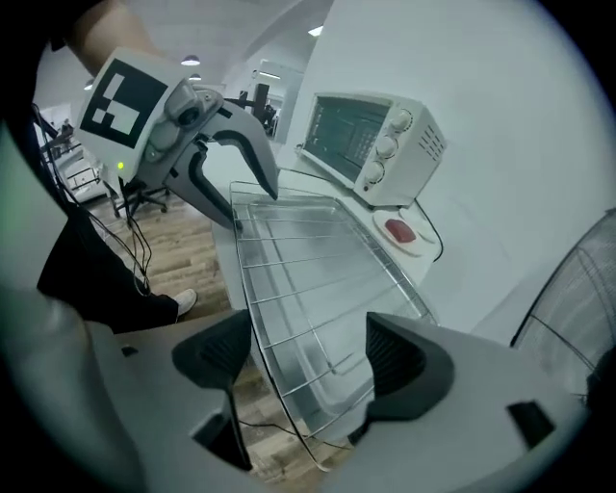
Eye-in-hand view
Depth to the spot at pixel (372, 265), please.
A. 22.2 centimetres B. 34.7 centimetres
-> A
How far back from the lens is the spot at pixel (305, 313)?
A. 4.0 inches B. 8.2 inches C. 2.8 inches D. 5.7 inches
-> D
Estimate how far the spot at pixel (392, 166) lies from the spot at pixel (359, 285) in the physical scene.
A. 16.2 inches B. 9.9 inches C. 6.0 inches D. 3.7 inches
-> B
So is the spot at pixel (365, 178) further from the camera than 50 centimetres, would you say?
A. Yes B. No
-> B
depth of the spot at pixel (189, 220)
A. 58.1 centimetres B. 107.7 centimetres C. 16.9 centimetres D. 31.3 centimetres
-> B
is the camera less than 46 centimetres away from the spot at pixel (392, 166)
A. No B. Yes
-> B
